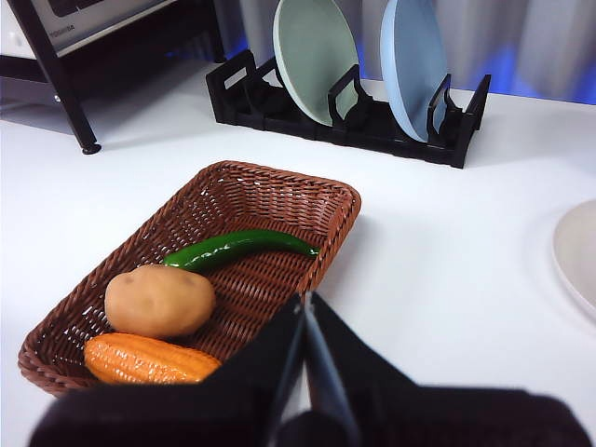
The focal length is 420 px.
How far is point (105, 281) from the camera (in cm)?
37.6
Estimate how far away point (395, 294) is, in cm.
41.9
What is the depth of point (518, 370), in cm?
35.0
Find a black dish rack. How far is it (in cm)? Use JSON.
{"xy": [251, 102], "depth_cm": 68.3}
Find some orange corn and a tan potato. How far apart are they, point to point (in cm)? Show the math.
Orange corn: pixel (118, 358), depth ≈ 31.7 cm
Tan potato: pixel (155, 302), depth ≈ 34.0 cm
Gap in the image plane ≈ 4.2 cm
Depth gap = 34.0 - 31.7 = 2.3 cm
Distance = sqrt(gap in the image plane^2 + depth gap^2) = sqrt(4.2^2 + 2.3^2) = 4.8 cm
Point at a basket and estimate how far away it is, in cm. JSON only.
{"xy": [233, 196], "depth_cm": 50.2}
